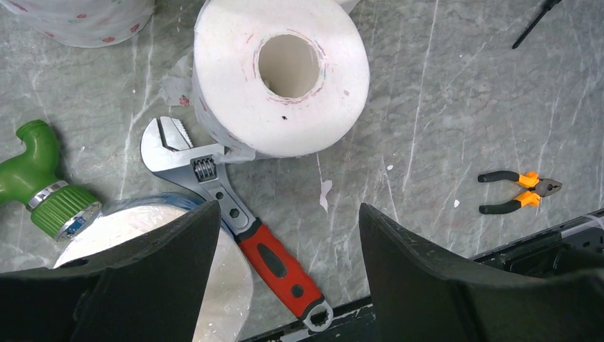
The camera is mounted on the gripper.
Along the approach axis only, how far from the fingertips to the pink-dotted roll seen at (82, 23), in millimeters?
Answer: 131 millimeters from the fingertips.
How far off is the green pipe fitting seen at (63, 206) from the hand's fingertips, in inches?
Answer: Looks like 7.0 inches.
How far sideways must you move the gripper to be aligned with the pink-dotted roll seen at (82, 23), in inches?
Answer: My estimate is 5.8 inches left.
